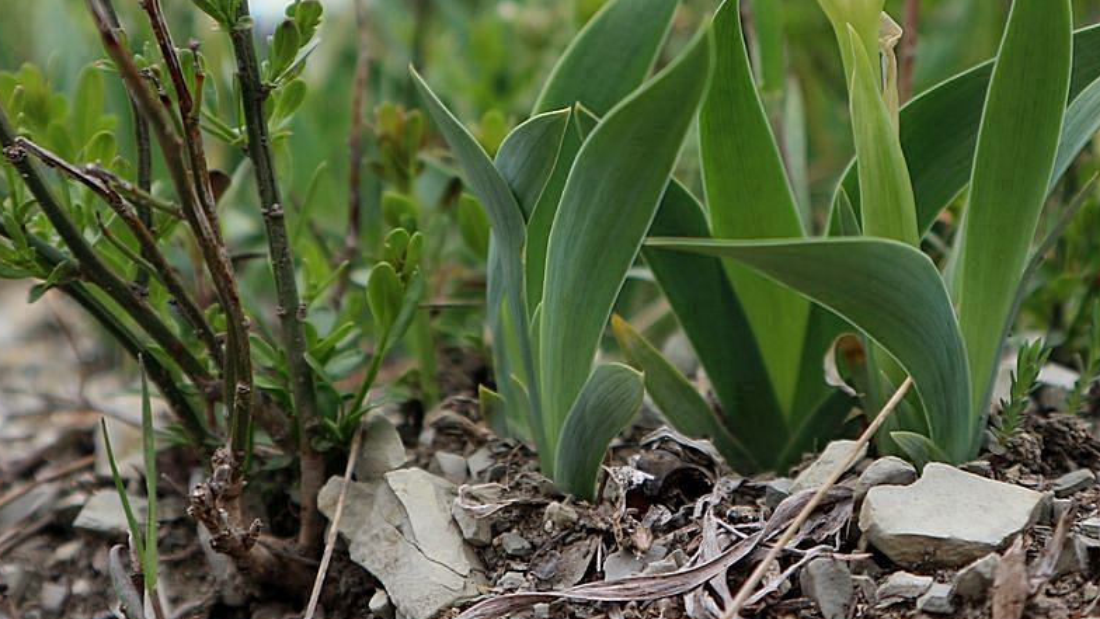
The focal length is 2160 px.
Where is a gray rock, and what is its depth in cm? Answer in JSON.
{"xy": [947, 518], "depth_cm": 21.7}
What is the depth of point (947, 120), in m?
0.241
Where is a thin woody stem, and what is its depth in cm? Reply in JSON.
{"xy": [240, 38], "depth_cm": 21.5}
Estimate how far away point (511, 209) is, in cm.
23.2
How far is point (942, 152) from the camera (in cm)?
24.3
